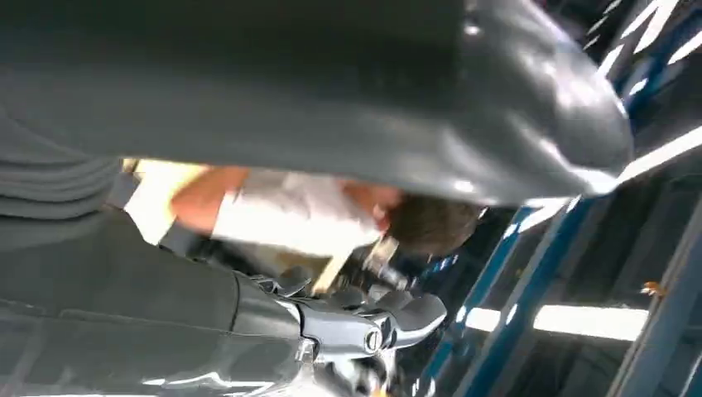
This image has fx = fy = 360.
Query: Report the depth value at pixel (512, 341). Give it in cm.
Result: 363.5cm
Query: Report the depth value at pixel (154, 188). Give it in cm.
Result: 59.2cm
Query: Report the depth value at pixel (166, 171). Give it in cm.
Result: 59.8cm
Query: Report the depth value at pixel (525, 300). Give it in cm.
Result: 364.3cm
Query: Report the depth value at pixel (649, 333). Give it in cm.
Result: 190.6cm
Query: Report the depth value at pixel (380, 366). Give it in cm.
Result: 189.3cm
